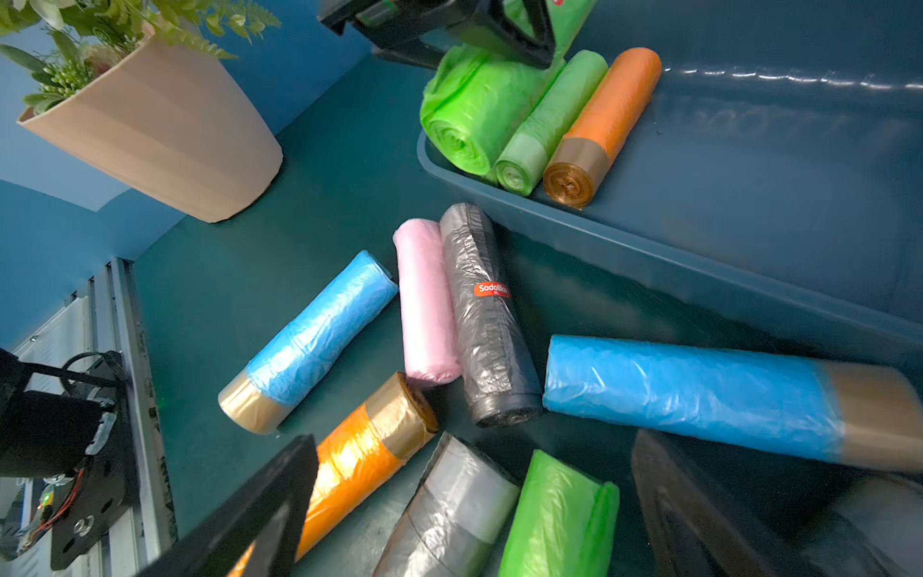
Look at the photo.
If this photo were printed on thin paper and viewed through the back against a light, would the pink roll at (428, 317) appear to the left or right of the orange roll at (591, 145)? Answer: right
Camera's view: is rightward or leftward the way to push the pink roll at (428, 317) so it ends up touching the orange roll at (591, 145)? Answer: rightward
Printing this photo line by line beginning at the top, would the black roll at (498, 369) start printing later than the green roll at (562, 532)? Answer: no
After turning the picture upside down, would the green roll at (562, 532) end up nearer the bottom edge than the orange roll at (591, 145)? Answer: no
